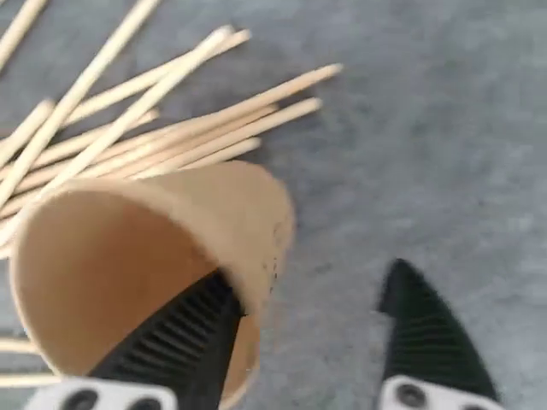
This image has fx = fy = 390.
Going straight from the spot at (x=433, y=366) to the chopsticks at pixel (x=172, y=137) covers 0.138 meters.
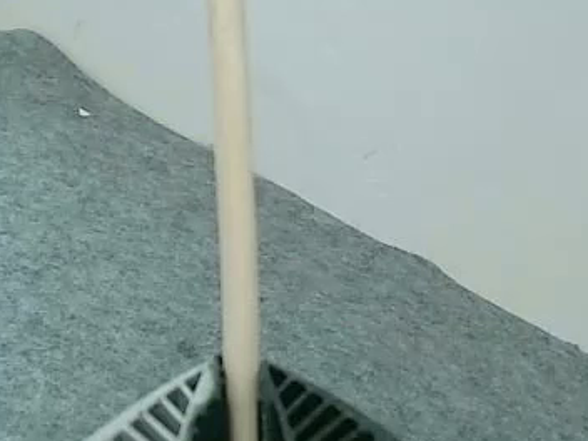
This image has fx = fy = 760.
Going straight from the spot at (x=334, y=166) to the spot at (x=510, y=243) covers 0.111 meters.
